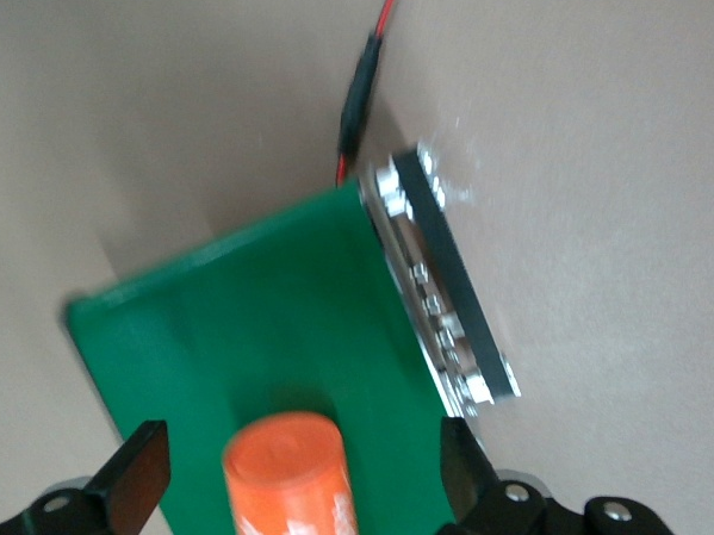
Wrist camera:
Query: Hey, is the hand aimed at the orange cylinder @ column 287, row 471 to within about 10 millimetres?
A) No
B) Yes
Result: A
